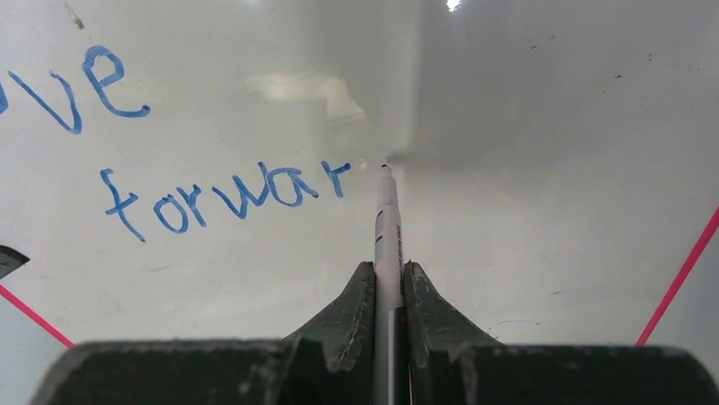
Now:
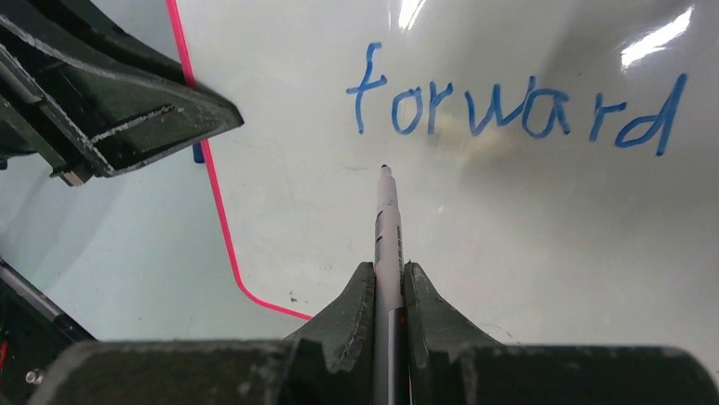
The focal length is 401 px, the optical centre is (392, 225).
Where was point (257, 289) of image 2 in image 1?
hidden
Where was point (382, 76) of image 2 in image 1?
[131, 194]
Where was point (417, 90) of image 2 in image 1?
[169, 197]
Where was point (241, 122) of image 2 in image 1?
[25, 260]
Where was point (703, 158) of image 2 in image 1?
[434, 187]
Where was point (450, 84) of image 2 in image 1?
[195, 185]
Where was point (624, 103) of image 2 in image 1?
[348, 164]
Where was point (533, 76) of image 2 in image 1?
[261, 162]
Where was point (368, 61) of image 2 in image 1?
[109, 185]
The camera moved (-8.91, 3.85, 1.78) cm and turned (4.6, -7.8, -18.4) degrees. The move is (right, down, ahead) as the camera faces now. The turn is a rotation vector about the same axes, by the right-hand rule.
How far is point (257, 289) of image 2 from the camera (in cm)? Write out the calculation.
Match in image 1: hidden, so can't triangulate
Depth ≈ 33.3 cm
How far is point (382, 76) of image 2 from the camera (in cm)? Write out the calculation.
Match in image 1: (131, 194)
Lens distortion: small
Without the rotation = (131, 194) rotated by (-4.6, 7.8, 18.4) degrees = (220, 161)
Parallax in x = 220 − 382 = -162 px
Pixels from centre = 220 − 392 = -172 px
Depth = (focal length × move right − pixels from centre × move ahead) / parallax = (401 × (-8.91) − (-172) × 1.78) / (-162) = (-3572.91 − (-306.16)) / (-162) = -3266.75 / (-162) = 20.2 cm
